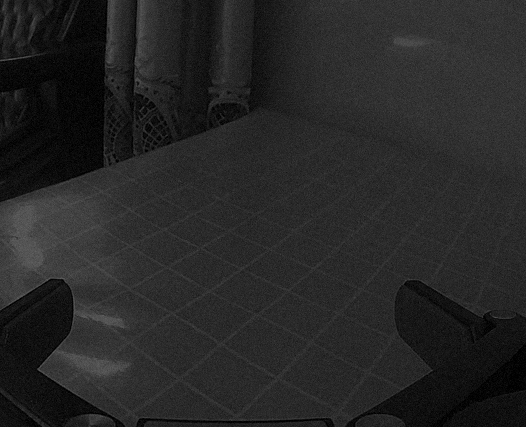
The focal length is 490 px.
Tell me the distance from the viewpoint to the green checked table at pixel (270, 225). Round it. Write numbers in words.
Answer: Thirty-eight centimetres
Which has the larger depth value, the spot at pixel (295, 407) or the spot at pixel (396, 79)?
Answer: The spot at pixel (396, 79)
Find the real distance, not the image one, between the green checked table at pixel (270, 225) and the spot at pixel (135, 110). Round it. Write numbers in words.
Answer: Thirty-four centimetres
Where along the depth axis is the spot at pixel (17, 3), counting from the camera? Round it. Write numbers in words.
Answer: Seventy-two centimetres
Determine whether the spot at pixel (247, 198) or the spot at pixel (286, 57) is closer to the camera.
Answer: The spot at pixel (247, 198)
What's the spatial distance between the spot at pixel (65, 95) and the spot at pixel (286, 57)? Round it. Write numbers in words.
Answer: Thirty-three centimetres
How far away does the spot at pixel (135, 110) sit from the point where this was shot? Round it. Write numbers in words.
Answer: Sixty-four centimetres
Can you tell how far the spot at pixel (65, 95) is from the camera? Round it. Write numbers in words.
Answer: Sixty-eight centimetres
